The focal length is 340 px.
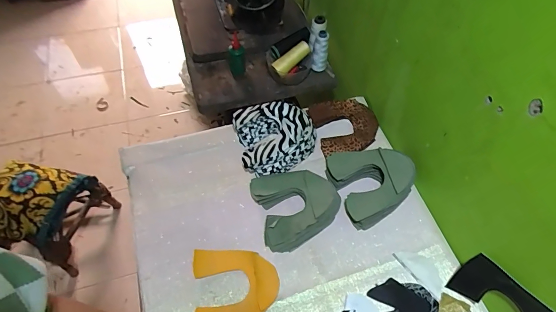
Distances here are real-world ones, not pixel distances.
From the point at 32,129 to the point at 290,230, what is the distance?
1581 millimetres

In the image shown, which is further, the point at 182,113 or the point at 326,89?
the point at 182,113

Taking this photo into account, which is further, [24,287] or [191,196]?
[191,196]

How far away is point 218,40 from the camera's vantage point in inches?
40.93

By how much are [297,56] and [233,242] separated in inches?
20.56

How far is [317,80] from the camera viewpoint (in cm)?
95.8

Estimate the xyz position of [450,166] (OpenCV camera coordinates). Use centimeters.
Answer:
(32.3, 2.0, 62.7)

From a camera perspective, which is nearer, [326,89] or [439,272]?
[439,272]

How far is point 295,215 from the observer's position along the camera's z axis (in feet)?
2.25

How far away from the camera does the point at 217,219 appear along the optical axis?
2.339ft

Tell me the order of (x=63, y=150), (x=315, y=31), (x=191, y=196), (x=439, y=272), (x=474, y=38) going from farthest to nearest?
(x=63, y=150)
(x=315, y=31)
(x=191, y=196)
(x=439, y=272)
(x=474, y=38)

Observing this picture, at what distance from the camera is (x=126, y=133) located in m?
1.73

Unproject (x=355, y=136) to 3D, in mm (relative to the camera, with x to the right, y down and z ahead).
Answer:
(186, -48, 818)

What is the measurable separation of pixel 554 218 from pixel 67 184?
1279 mm

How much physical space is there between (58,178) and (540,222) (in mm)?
1303

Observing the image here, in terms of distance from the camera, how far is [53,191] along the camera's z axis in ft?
3.71

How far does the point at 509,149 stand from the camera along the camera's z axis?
49.5 centimetres

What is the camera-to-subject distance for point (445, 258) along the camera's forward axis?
0.66m

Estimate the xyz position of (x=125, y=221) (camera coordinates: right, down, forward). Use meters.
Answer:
(-0.643, 0.277, 1.462)

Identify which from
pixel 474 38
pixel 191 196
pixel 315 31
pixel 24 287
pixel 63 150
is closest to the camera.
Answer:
pixel 24 287

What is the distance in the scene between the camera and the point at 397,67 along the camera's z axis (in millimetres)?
758

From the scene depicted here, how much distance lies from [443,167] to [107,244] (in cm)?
132.4

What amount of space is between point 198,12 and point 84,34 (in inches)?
58.81
